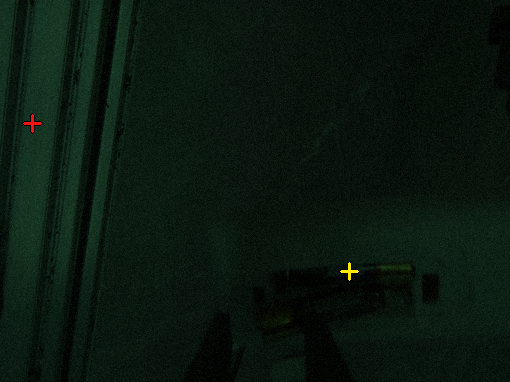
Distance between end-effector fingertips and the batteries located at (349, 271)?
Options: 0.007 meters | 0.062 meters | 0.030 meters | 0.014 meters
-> 0.030 meters
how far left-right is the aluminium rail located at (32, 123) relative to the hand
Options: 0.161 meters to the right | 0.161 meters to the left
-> 0.161 meters to the left
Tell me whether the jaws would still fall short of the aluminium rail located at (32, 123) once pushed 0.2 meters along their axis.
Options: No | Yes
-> No
